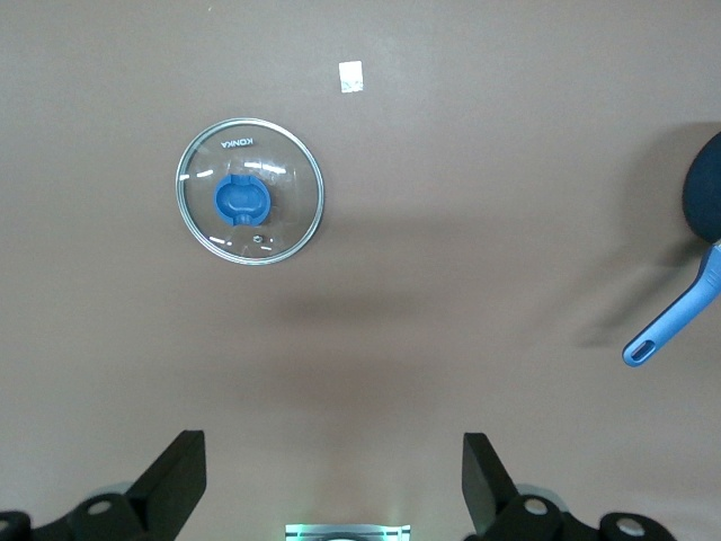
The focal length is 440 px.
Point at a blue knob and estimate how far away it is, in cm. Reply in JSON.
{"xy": [241, 197], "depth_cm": 49.1}
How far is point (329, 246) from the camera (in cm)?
53.2
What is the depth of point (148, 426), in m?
0.599
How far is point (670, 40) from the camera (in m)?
0.477
